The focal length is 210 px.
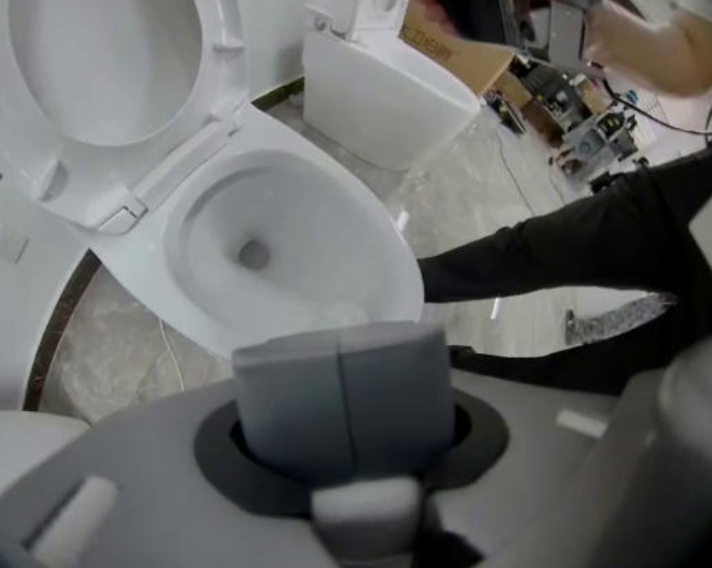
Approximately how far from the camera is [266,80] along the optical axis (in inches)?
22.81

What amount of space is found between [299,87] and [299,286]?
1052 mm

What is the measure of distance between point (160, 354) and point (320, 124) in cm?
106.7

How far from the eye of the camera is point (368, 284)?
0.355m

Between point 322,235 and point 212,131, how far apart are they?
26.4 centimetres

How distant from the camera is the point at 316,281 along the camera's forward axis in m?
0.426

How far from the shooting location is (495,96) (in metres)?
1.329

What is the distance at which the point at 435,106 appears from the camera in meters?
0.481

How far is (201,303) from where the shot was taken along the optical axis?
246 millimetres

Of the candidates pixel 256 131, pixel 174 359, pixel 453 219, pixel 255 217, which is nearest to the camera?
pixel 256 131

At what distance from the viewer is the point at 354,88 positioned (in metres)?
0.532

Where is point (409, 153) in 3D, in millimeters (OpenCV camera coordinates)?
(214, -503, 703)

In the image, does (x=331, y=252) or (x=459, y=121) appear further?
(x=459, y=121)

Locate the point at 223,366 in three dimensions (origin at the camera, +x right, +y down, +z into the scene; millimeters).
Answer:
(-386, 253, 534)

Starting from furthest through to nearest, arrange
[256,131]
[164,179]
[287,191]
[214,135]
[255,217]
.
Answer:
[255,217] > [287,191] > [256,131] > [214,135] > [164,179]

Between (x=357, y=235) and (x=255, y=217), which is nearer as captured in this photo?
(x=357, y=235)

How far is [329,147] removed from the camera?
31.62 inches

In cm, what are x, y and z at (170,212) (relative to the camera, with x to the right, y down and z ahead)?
(-26.9, -9.8, 22.5)

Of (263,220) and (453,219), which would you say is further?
(453,219)

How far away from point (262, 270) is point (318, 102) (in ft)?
2.348

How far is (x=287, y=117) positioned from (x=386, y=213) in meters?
0.883

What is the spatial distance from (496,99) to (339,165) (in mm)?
2338

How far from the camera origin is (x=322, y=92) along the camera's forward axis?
0.592 m
